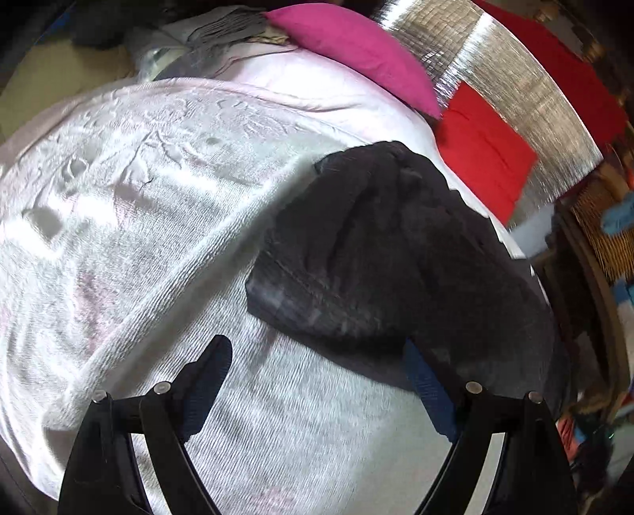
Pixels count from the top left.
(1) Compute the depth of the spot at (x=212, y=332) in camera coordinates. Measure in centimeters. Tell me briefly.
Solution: The spot at (x=212, y=332) sits about 13.2 cm away.
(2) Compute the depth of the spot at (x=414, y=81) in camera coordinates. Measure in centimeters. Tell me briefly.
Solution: The spot at (x=414, y=81) sits about 32.6 cm away.
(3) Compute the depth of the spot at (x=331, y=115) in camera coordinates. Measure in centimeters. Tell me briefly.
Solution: The spot at (x=331, y=115) sits about 38.1 cm away.
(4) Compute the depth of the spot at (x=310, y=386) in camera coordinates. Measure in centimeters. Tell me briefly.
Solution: The spot at (x=310, y=386) sits about 14.3 cm away.
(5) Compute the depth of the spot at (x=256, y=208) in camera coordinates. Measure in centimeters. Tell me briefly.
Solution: The spot at (x=256, y=208) sits about 18.2 cm away.
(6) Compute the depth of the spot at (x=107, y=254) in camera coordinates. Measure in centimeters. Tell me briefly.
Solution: The spot at (x=107, y=254) sits about 12.3 cm away.
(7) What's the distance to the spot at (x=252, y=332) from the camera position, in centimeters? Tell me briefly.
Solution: 14.4 cm from the camera.
